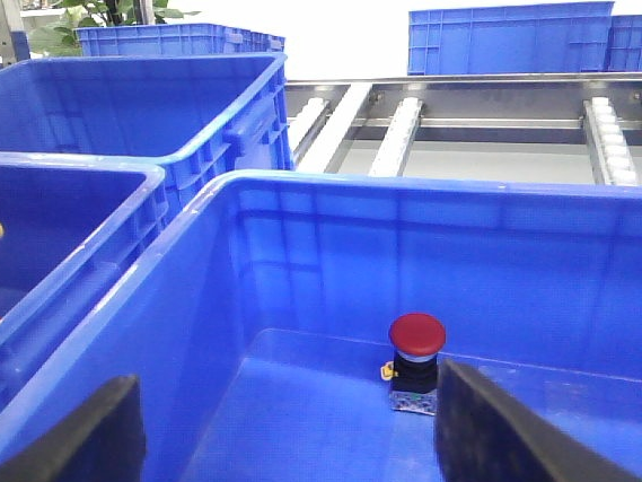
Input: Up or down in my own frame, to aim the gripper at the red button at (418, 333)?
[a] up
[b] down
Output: b
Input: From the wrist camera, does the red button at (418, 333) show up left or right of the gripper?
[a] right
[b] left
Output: a
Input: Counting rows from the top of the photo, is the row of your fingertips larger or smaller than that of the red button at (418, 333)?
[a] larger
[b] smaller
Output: a
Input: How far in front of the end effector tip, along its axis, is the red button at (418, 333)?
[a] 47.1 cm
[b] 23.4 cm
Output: b
